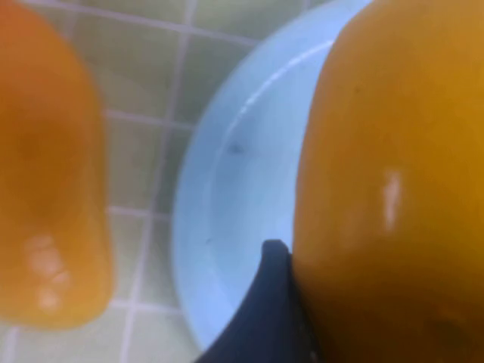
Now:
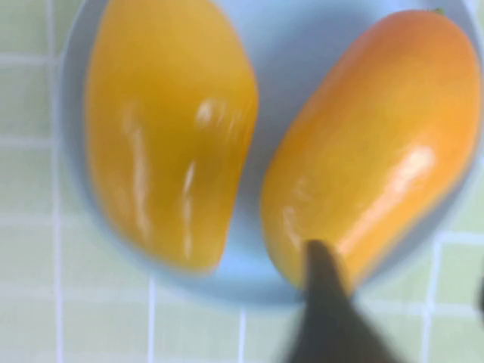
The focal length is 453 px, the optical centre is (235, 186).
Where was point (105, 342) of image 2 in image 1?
out of view
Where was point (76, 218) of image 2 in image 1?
[161, 331]
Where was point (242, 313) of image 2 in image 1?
out of view
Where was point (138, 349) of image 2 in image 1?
out of view
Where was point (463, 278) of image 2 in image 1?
out of view
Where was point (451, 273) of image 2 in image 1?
out of view
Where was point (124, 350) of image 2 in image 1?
out of view
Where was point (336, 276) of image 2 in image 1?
on the gripper
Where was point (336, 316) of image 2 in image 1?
on the gripper
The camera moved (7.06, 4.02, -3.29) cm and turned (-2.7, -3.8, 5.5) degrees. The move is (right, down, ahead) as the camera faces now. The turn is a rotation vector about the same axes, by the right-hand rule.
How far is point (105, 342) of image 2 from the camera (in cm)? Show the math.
Match in image 1: out of view, so can't triangulate
Depth ≈ 25.2 cm
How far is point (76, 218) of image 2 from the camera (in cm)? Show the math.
Match in image 1: (161, 331)
Lens distortion: small
Corrected for the turn = (161, 331) rotated by (2.7, 3.8, -5.5) degrees = (205, 312)
Disparity in x = 205 - 76 = 129 px
Pixels from centre = 205 - 235 = -30 px
Depth = (focal length * move right - pixels from centre * move ahead) / disparity = (453 * 7.06 - (-30) * (-3.29)) / 129 = (3198.18 - 98.7) / 129 = 3099.48 / 129 = 24.0 cm
